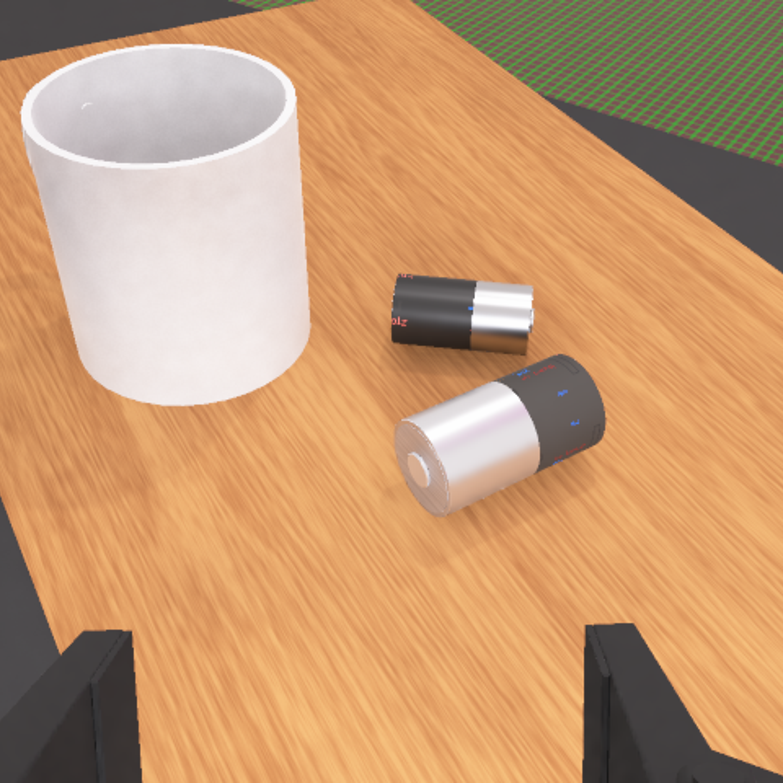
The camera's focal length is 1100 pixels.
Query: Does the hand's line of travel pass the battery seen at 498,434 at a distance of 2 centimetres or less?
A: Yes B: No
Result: B
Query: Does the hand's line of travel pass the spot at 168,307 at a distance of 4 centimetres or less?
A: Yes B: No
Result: B
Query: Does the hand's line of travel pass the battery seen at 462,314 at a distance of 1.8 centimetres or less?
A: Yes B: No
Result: B
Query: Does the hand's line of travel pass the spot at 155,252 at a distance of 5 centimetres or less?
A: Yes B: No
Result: B
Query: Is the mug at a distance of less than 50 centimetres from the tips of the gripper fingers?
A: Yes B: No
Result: A
